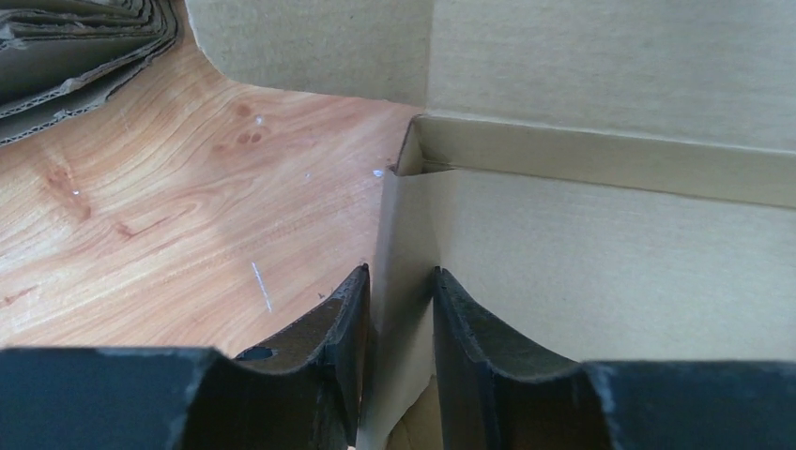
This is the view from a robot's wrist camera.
To get my fingers lined up with the box near (589, 182), which way and how far do I move sideways?
(a) 6.7cm to the left
(b) 6.7cm to the right
=> b
How far ahead of your fingertips is the box near (589, 182), counting only the way the gripper faces?
(a) 2.4cm
(b) 1.2cm
=> a
